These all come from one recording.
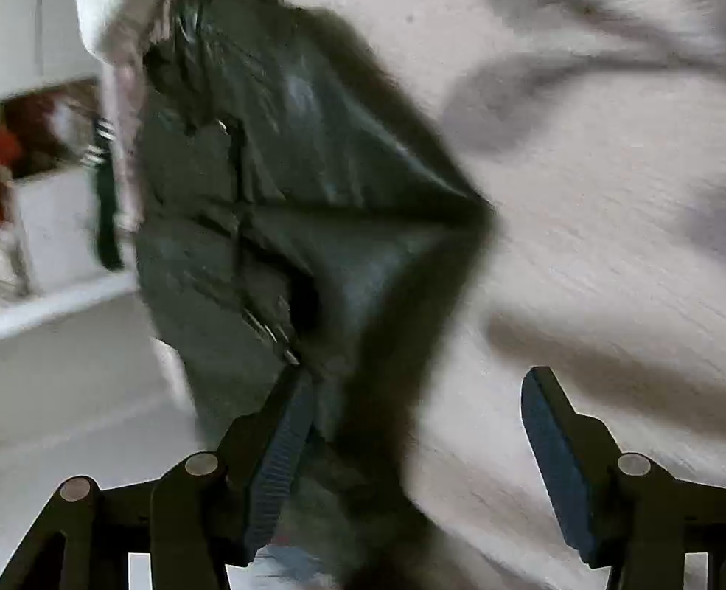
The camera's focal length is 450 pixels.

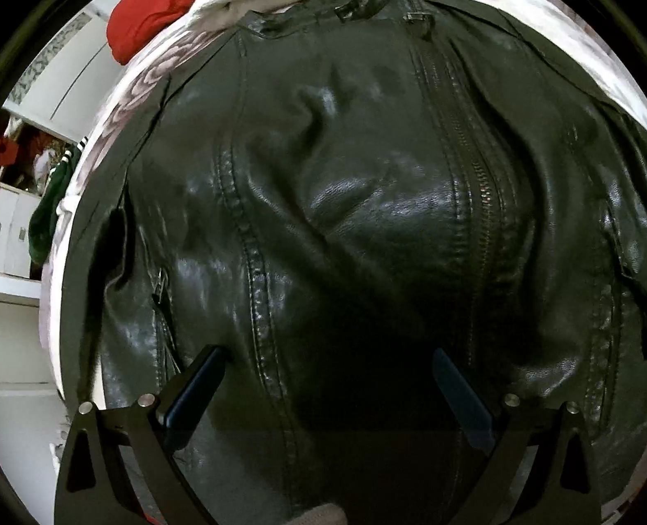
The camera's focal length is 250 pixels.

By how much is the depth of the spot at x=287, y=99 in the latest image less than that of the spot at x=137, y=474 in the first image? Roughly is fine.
2771 millimeters

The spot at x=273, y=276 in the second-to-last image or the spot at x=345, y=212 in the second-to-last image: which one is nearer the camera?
the spot at x=345, y=212 in the second-to-last image

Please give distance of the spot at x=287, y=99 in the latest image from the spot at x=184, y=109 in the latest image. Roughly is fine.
roughly 121 millimeters

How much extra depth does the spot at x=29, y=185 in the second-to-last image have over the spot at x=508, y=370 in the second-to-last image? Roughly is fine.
roughly 1413 millimeters

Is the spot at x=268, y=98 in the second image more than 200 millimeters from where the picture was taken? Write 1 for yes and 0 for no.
0

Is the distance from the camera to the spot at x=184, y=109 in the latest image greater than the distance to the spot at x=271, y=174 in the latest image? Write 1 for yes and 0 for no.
1

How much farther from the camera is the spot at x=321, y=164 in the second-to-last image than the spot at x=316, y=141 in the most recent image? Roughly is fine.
45 millimeters

